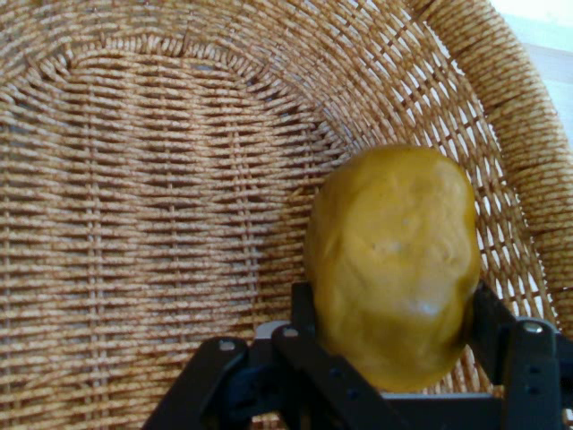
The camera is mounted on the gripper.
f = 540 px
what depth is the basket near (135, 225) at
0.209 m.
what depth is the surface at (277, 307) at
0.215 m.
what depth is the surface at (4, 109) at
0.206 m.
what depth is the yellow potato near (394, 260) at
0.159 m.
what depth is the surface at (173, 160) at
0.224 m.
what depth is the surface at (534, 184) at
0.202 m.
